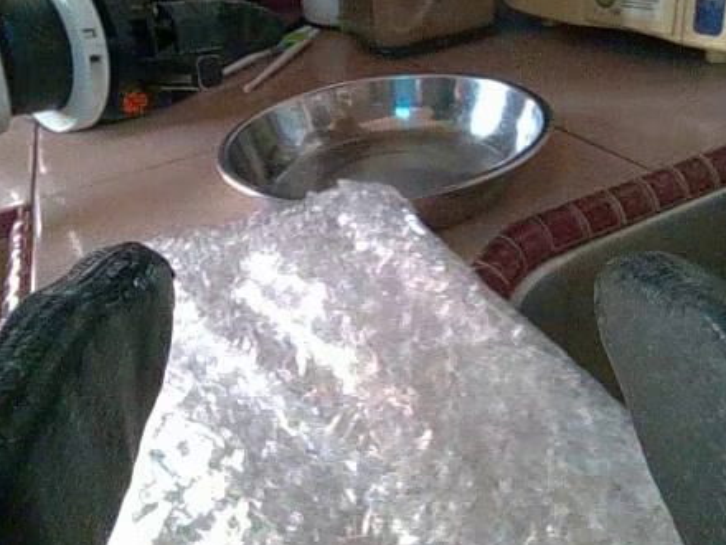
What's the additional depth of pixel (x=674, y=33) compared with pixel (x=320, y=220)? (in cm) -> 16.3 cm
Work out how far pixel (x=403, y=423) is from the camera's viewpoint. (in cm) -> 15.3 cm
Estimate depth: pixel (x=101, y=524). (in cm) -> 7.5 cm
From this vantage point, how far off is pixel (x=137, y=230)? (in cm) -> 34.0 cm
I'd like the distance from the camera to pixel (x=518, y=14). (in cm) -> 53.6 cm
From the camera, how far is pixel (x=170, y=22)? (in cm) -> 28.2 cm
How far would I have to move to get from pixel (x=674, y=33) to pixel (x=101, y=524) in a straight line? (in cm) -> 42.2 cm
